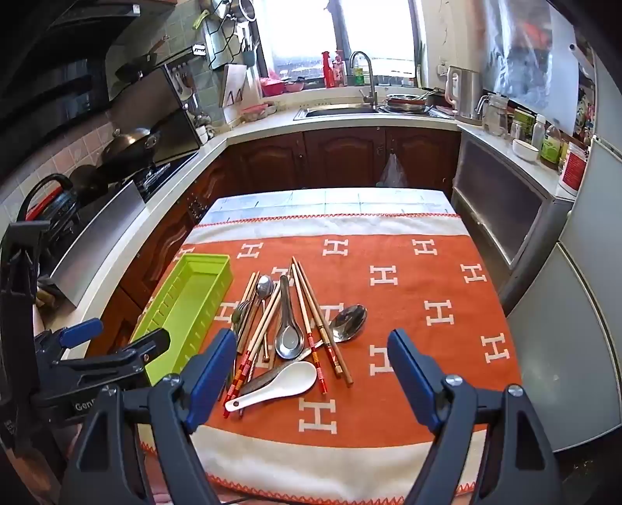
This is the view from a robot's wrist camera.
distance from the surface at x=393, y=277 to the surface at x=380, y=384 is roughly 18 centimetres
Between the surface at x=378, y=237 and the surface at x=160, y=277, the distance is 56 centimetres.
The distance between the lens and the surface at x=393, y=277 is 38 centimetres.
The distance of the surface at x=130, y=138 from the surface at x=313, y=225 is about 70 centimetres.
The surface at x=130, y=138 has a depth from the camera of 53 centimetres.
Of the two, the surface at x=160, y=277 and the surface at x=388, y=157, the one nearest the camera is the surface at x=160, y=277.
